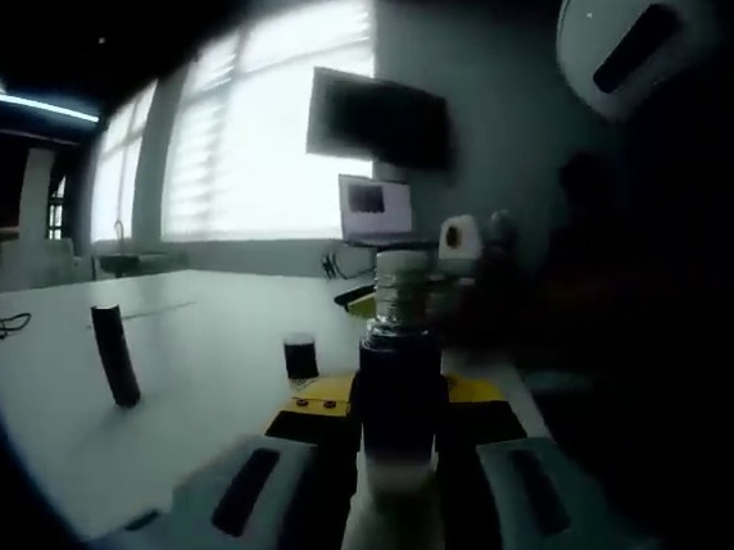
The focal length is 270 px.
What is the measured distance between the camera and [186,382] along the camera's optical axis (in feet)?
0.669

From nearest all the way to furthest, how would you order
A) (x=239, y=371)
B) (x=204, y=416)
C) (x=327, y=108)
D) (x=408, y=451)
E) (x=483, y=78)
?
(x=408, y=451) < (x=204, y=416) < (x=239, y=371) < (x=327, y=108) < (x=483, y=78)

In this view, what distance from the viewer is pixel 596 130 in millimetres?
898

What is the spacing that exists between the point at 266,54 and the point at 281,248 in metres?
1.480

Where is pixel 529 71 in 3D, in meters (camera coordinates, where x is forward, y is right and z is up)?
(0.960, 0.868, 1.102)

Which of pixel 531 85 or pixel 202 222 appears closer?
pixel 531 85

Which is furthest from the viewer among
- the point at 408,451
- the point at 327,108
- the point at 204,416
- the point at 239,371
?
the point at 327,108

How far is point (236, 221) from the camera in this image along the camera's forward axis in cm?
152.0

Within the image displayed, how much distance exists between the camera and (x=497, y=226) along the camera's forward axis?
260mm

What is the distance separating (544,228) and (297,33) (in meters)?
2.063

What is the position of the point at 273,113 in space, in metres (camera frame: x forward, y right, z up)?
(1.405, -0.600, 0.990)

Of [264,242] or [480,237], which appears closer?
[480,237]

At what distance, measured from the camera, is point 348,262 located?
1.147 metres

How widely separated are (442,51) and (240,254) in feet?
5.512

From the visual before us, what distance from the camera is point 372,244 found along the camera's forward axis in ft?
3.188

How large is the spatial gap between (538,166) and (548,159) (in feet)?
0.243

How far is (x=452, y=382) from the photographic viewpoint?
10.4 centimetres

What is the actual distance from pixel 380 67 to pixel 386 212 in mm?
897

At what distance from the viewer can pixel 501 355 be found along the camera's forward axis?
272mm

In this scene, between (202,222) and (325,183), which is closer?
(325,183)

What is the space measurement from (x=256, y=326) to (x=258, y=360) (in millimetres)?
134

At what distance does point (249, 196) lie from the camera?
1.482m

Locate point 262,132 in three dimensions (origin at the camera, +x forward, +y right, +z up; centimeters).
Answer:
(143.3, -66.7, 86.8)
